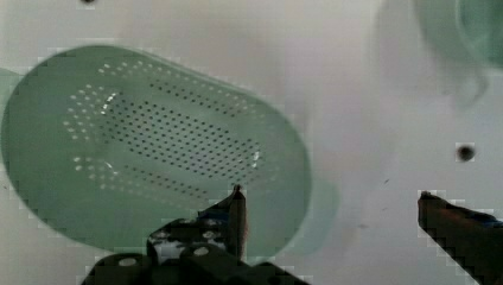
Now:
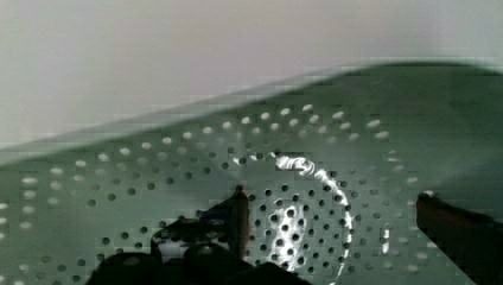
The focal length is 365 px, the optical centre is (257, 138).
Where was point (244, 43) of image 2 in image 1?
[280, 83]
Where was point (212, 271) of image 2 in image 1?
on the gripper
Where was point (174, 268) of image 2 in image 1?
on the gripper
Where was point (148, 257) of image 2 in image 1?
on the gripper
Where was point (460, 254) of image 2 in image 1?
on the gripper
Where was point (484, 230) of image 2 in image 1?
on the gripper
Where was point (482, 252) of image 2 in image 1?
on the gripper
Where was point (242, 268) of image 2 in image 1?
on the gripper
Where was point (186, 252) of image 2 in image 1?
on the gripper
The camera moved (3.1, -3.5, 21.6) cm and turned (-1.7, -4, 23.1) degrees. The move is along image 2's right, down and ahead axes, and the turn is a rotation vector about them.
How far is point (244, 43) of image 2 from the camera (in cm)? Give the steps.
Match in image 1: (280, 83)
Lens distortion: small
With the camera's turn undone = (280, 83) rotated by (1.7, 4, -23.1) degrees = (279, 62)
Parallax in x = 279 - 244 = 35 px
Pixels from centre = 279 - 257 = 22 px
Depth = (focal length · move right - pixels from centre · move ahead) / parallax = (365 · 3.1 - 22 · 21.6) / 35 = (1131.5 - 475.2) / 35 = 656.3 / 35 = 18.8 cm
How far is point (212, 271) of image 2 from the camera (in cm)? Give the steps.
Match in image 1: it moves with the camera, so can't triangulate
Depth by eye ≈ 9.4 cm
